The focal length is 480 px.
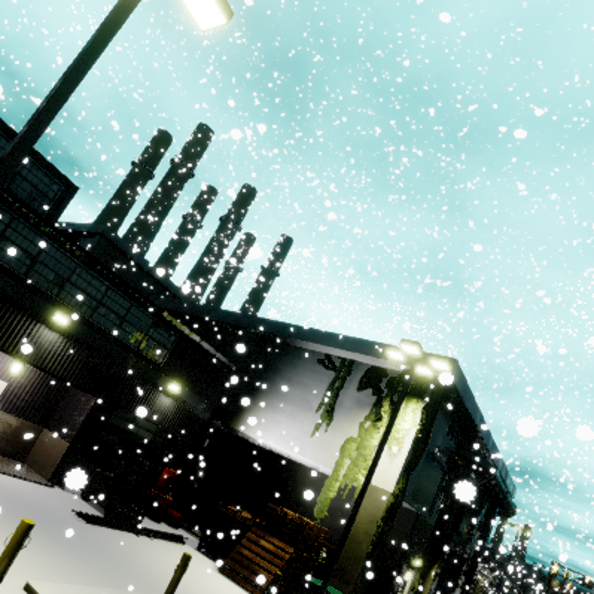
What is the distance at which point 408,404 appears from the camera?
61.8ft

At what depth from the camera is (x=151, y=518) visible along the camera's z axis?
1872cm

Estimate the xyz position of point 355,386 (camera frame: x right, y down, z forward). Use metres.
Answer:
(2.63, 4.20, 21.13)

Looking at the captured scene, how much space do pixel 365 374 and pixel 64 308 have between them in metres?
12.5

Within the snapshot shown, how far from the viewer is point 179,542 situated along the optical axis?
16.5 metres

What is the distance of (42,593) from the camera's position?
24.3 ft

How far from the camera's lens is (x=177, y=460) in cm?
2123

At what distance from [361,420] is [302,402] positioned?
3140 millimetres

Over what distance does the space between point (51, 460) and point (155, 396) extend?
4.61 meters

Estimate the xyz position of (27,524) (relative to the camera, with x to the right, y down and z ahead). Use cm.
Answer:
(-413, 353, 686)

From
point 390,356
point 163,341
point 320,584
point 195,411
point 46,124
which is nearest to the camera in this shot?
point 46,124

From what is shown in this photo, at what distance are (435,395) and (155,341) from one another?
38.6 feet

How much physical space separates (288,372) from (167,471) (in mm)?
7302

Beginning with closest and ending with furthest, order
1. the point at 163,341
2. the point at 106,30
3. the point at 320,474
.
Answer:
the point at 106,30 < the point at 163,341 < the point at 320,474

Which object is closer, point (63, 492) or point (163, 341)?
point (63, 492)

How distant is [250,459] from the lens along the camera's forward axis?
26209mm

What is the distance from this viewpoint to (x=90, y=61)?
707 centimetres

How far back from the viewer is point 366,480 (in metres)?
16.0

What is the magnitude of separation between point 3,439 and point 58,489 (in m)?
2.87

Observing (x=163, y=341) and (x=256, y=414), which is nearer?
(x=163, y=341)

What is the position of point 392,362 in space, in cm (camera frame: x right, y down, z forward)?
(403, 294, 1994)

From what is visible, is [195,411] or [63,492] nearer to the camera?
[63,492]

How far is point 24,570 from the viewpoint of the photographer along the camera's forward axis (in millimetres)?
8393
